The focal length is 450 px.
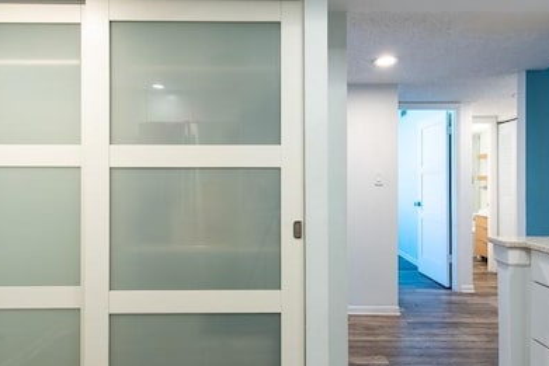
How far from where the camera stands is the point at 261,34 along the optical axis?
6.90 ft

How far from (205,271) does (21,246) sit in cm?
87

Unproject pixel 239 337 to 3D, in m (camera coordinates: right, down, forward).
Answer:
(-0.16, 0.72, 2.09)

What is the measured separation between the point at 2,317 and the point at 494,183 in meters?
6.50

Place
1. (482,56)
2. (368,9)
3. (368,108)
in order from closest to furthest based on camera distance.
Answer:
(368,9) < (482,56) < (368,108)

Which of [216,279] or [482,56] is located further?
[482,56]

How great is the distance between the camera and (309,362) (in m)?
2.03

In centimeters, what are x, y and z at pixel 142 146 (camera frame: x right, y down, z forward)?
(-61, -17, 209)

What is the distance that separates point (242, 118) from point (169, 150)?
0.37 m

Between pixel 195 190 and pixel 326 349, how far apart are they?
96 cm

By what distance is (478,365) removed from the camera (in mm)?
3150

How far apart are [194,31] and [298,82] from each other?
544 mm

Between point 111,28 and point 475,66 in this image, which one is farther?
point 475,66

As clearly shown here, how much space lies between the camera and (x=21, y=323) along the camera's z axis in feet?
6.91

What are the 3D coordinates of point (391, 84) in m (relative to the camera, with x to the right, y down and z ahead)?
(1.17, -0.99, 4.49)

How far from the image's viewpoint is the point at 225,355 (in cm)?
209

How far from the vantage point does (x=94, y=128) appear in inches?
81.5

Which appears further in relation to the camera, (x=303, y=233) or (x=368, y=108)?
(x=368, y=108)

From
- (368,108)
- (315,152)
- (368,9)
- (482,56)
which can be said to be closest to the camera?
(315,152)

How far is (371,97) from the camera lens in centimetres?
455

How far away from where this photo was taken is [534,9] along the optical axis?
248cm

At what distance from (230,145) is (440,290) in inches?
166

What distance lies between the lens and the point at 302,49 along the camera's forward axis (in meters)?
2.08
